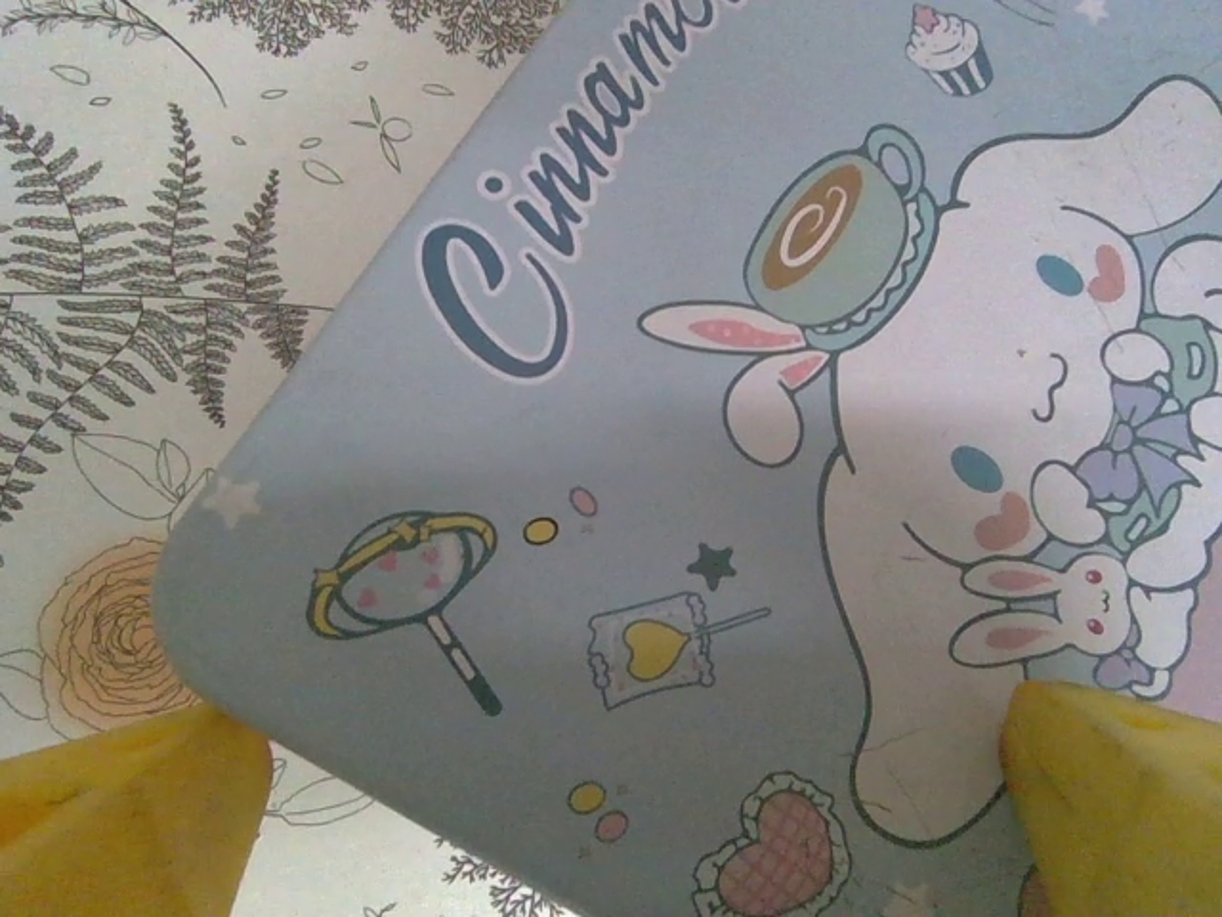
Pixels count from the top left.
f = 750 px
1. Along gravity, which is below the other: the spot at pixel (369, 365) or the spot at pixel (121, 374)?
The spot at pixel (121, 374)
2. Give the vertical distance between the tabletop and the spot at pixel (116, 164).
About 0 millimetres
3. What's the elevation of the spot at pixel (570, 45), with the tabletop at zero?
About 74 millimetres
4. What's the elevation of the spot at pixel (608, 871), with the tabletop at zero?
About 66 millimetres
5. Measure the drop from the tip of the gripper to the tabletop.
About 67 millimetres
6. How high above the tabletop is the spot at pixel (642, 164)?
About 73 millimetres
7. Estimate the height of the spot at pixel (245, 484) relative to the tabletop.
About 72 millimetres
